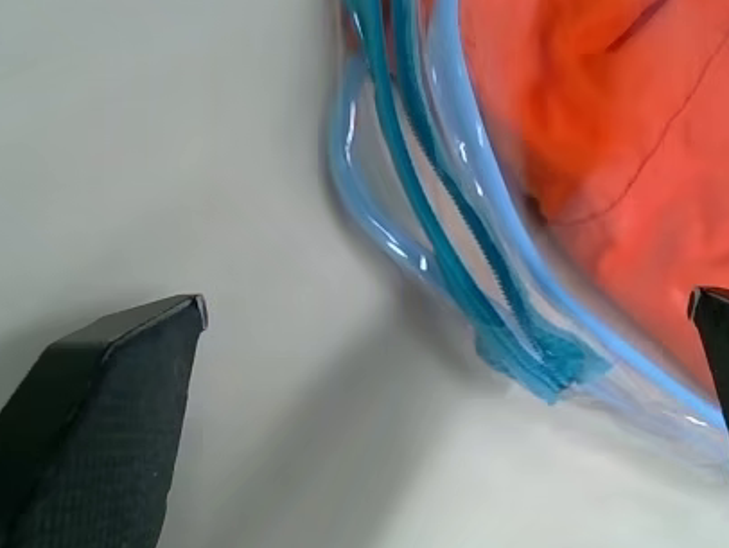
1. farther from camera: the point at column 593, row 288 or the point at column 370, row 17? Reply in plain English.
The point at column 593, row 288 is further.
2. depth of the point at column 604, row 270
In centimetres, please. Reply in plain English.
Close to 14.9 centimetres.
3. Distance, the point at column 166, row 428 to the point at column 507, row 58 in centimetres? Reply in plain English.
My estimate is 9.8 centimetres.
4. So how far away from us is the point at column 166, row 428 in this picture in centimetres? Reply in plain English.
It's about 9.0 centimetres away.
